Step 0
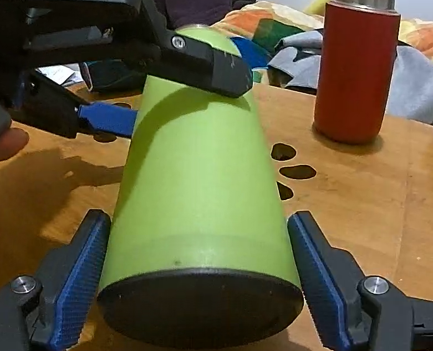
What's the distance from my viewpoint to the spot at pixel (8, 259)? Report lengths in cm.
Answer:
15.6 centimeters
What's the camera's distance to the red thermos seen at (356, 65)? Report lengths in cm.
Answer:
22.5 centimeters
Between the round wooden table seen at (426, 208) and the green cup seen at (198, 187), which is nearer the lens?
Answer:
the green cup
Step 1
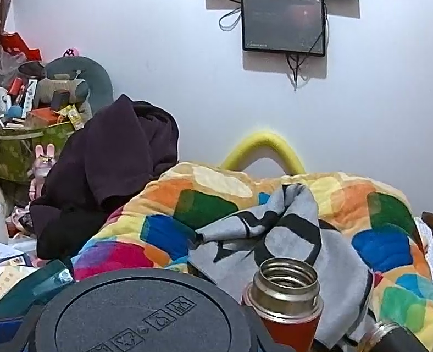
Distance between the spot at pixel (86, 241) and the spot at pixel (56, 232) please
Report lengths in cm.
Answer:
10.7 centimeters
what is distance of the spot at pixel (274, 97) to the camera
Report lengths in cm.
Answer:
169.0 centimeters
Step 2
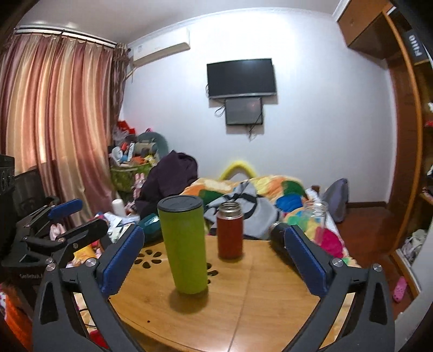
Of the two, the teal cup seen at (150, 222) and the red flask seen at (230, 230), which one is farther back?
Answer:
the teal cup
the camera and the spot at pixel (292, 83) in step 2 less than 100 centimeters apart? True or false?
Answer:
false
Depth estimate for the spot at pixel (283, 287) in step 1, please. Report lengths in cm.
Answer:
21.0 centimeters
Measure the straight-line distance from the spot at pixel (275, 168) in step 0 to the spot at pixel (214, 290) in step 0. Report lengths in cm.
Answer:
15.8 centimeters
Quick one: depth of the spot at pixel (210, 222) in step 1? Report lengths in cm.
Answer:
82.0 centimeters
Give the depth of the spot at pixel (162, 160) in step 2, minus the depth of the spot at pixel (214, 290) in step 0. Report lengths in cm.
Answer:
106.7 centimeters
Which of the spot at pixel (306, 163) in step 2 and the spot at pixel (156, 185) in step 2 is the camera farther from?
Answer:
the spot at pixel (306, 163) in step 2
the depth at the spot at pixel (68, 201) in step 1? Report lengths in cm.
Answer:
97.1 centimeters
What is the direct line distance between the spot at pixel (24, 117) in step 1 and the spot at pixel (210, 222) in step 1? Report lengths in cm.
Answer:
137.0 centimeters
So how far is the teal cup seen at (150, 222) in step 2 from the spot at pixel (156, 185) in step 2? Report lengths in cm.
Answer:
72.6 centimeters
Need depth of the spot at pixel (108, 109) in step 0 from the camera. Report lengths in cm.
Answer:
19.8 centimeters
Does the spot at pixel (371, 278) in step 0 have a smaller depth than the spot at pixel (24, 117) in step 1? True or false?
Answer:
true
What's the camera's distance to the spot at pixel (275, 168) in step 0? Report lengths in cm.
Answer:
23.5 centimeters
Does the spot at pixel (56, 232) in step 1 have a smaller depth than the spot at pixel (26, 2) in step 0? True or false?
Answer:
false
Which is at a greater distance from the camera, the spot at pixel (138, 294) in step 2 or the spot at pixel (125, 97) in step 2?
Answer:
the spot at pixel (125, 97) in step 2
